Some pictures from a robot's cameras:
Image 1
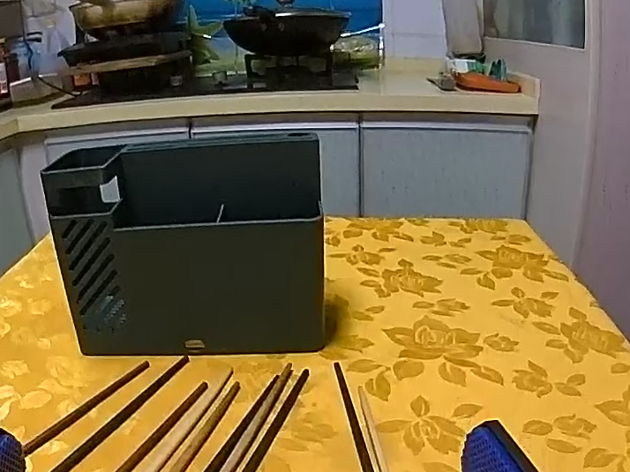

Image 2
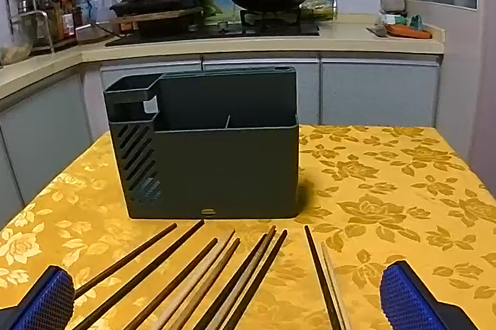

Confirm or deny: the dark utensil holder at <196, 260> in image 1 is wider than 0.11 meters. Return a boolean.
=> true
